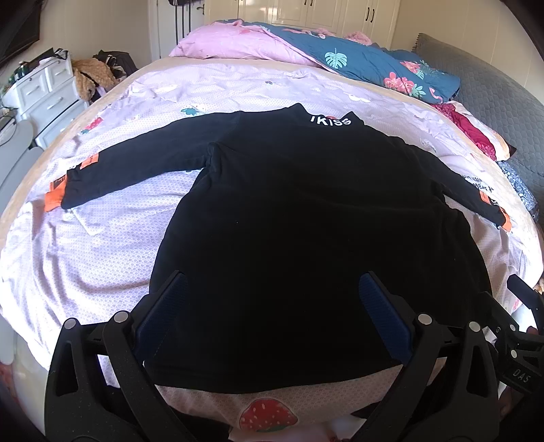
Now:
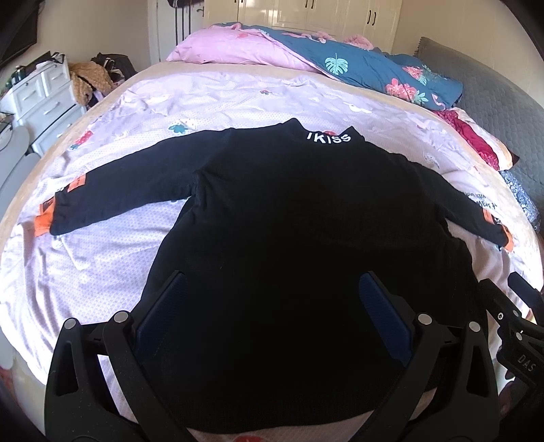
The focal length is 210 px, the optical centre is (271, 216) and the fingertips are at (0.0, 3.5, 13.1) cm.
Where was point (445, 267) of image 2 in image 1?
[445, 234]
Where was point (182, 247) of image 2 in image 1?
[197, 211]
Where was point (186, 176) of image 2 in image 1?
[201, 149]
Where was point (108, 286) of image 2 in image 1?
[122, 246]
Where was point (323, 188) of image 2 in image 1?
[327, 161]
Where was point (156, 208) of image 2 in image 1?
[172, 177]
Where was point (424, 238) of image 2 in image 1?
[423, 211]
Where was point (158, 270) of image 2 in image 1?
[174, 229]
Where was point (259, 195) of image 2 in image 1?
[270, 165]
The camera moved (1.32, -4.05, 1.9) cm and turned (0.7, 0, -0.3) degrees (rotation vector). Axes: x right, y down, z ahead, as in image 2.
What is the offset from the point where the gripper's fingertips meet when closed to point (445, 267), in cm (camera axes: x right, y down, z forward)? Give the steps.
In image 1: (445, 234)
Lens distortion: too large to triangulate
Depth: about 19.8 cm
Right of the camera: about 22.7 cm
Down from the camera: about 6.6 cm
From the fingertips = (right, down, depth) - fingertips = (22.7, 6.6, 19.8) - (0.0, 3.5, 13.1) = (22.7, 3.1, 6.7) cm
Between the fingers? no
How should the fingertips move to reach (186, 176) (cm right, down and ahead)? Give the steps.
In image 1: (201, 149)
Lens distortion: too large to triangulate
Depth: about 25.5 cm
Right of the camera: about -11.2 cm
Down from the camera: about -5.3 cm
From the fingertips = (right, down, depth) - fingertips = (-11.2, -5.3, 25.5) - (0.0, 3.5, 13.1) = (-11.2, -8.8, 12.4) cm
Between the fingers? no
